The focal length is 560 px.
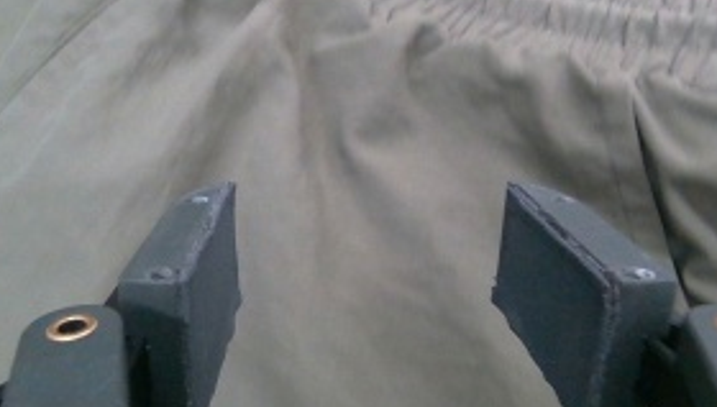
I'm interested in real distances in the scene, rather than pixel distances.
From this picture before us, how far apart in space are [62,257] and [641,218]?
0.522ft

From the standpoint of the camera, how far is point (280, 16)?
0.193m

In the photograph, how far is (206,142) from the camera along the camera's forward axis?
0.563ft

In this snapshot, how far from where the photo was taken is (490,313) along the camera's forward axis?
5.98 inches

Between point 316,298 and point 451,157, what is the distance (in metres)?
0.061

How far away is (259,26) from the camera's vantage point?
7.46 inches

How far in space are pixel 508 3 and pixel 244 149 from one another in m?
0.098

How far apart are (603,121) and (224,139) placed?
111mm

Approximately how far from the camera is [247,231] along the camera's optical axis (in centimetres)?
16.1

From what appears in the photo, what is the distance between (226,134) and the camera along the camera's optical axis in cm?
17.5

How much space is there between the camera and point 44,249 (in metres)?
0.154

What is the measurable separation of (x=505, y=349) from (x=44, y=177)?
0.463 feet

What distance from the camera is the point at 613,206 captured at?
15.4 cm

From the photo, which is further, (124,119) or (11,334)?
(124,119)

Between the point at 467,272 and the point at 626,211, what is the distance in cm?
4.5

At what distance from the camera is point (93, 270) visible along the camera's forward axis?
5.97 inches

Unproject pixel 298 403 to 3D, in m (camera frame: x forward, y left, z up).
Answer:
(0.140, 0.015, -0.050)

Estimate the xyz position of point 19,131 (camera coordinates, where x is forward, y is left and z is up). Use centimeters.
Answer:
(17.3, 11.0, 2.3)

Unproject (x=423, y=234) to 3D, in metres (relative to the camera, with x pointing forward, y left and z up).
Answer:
(0.163, -0.018, -0.009)

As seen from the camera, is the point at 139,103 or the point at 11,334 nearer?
the point at 11,334

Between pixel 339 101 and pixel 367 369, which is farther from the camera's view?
pixel 339 101
